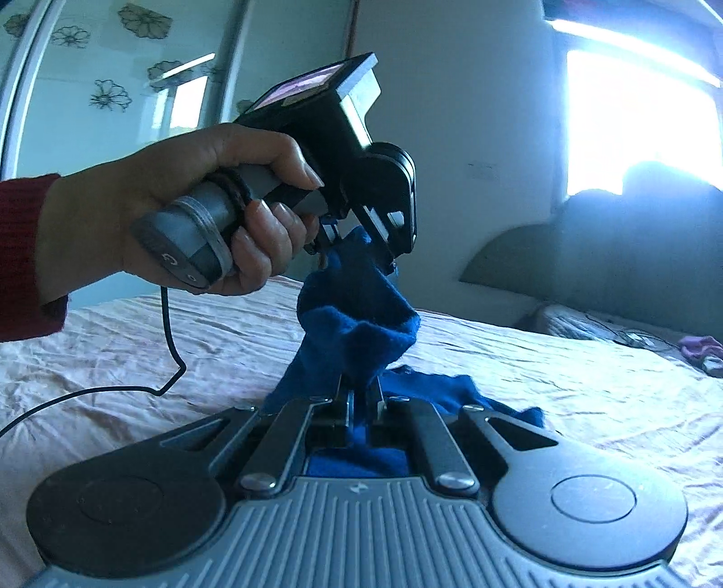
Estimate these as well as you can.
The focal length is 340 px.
From where the camera sits, does the surface at (543, 132) lie nearer than the surface at (122, 309)? True or false? Answer: false
From where the camera sits, does the surface at (165, 352) lie nearer than the surface at (625, 293)? True or false? Answer: true
From where the camera sits, does the surface at (533, 174) lie nearer than the surface at (645, 344)? True or false? Answer: false
Camera distance of the surface at (295, 411)? A rough figure will do. Answer: The depth is 0.09 m.
Compute the norm of the vector from the surface at (625, 293) to the surface at (295, 411). A rough figure will do. Answer: About 1.69 m, straight-line.
